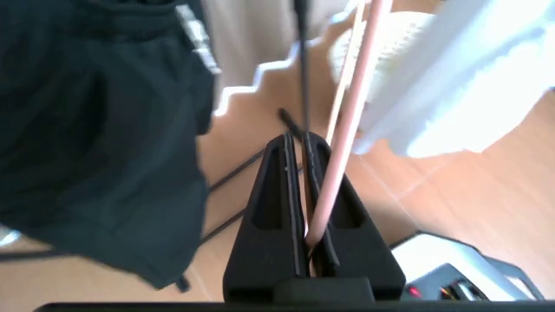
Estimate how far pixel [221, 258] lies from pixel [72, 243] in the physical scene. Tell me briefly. roughly 90.1 cm
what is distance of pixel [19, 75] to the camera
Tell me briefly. Estimated at 22.7 cm.
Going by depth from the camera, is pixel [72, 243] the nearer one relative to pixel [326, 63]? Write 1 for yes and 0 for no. 1
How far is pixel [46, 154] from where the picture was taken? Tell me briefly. 25.3 cm, roughly.
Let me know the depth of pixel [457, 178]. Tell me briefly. Somewhere near 113.6 cm.
